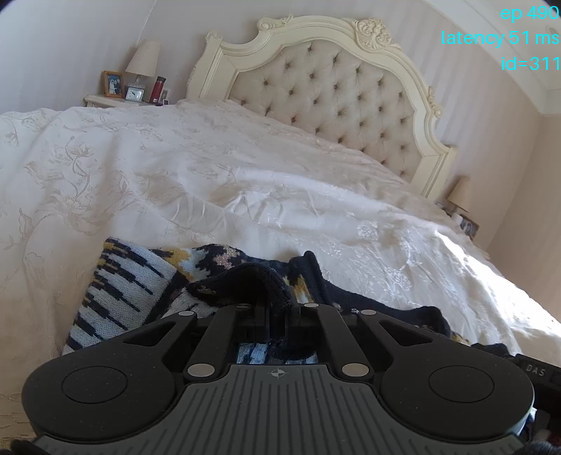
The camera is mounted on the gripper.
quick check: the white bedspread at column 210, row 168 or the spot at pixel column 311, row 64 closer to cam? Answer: The white bedspread at column 210, row 168
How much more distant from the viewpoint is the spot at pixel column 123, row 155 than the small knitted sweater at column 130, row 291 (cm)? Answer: About 19.3 cm
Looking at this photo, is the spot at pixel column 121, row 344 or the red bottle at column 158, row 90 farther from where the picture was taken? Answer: The red bottle at column 158, row 90
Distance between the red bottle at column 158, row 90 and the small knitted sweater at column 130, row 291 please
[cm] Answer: About 165.5 cm
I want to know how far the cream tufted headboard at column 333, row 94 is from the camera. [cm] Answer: About 139.7 cm
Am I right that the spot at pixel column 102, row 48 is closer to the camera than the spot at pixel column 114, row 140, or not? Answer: No
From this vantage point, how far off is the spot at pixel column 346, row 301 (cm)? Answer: About 23.5 cm
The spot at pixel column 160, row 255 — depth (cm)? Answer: About 17.1 cm
